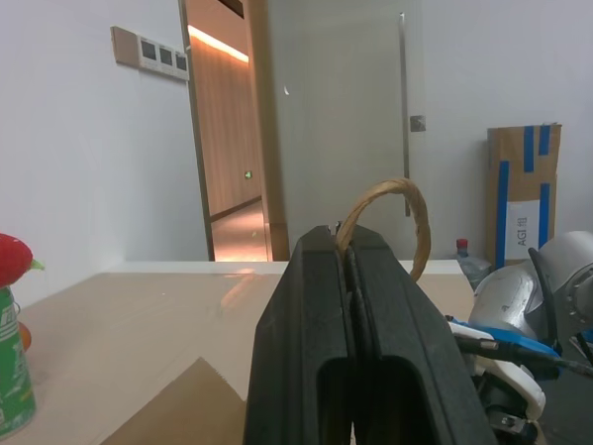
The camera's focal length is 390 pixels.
From the camera, point (83, 6) is more distant than point (573, 275) by 58.1 cm.
Between point (344, 233) and point (156, 73), the one that comes first in depth is point (344, 233).
In the real scene, point (83, 6) and point (403, 291) are separated by 104.7 cm, point to point.
Point (222, 319) sits 59.6 cm from the camera.
The image puts point (17, 338) at a depth of 38.2 cm.
From the viewpoint of this photo, point (403, 291) is 6.7 cm away.
